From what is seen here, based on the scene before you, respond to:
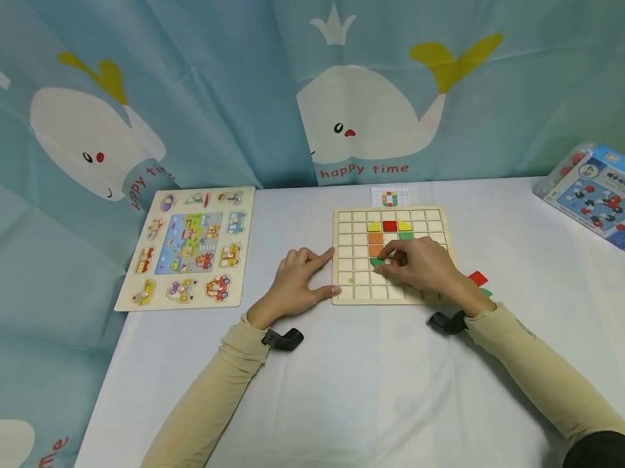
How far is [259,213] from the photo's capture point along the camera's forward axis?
0.664 metres

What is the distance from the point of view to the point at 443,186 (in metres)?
0.648

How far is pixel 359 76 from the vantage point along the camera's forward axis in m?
0.427

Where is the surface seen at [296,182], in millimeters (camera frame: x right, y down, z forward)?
(-37, -134, 734)

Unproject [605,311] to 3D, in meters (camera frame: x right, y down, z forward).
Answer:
(0.471, 0.140, 0.469)

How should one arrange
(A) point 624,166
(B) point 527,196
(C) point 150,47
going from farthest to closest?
(B) point 527,196
(A) point 624,166
(C) point 150,47

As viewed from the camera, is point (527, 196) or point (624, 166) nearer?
point (624, 166)

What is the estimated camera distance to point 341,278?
0.553m

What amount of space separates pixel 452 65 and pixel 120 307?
68.4 cm

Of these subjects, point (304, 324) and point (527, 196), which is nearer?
point (304, 324)

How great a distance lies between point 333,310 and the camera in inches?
20.64

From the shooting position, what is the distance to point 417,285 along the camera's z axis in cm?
46.9

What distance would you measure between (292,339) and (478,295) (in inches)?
11.24

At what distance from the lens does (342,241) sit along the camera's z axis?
597 millimetres

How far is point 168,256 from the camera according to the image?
624 mm

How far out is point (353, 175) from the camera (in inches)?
26.06

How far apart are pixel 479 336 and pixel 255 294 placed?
0.370 metres

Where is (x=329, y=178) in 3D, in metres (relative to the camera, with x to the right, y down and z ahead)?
(0.036, -0.130, 0.653)

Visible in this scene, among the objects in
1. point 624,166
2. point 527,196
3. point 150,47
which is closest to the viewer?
point 150,47

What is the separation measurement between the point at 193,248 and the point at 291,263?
0.215m

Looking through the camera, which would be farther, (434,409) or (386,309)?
(386,309)

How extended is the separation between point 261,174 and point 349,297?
37.2cm

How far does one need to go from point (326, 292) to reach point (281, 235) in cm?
16.7
